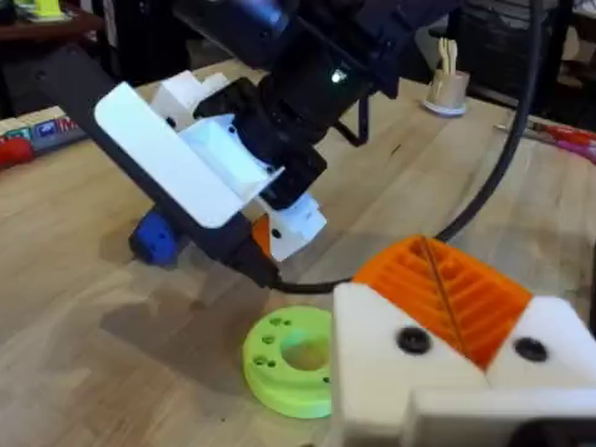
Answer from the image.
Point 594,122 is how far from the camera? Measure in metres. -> 1.622 metres
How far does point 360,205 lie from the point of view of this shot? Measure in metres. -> 0.532 metres
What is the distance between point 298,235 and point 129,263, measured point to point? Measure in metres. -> 0.157 metres
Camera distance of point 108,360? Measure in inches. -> 12.9 inches
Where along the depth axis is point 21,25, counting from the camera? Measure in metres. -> 1.312 metres
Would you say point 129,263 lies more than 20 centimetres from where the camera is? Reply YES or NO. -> YES
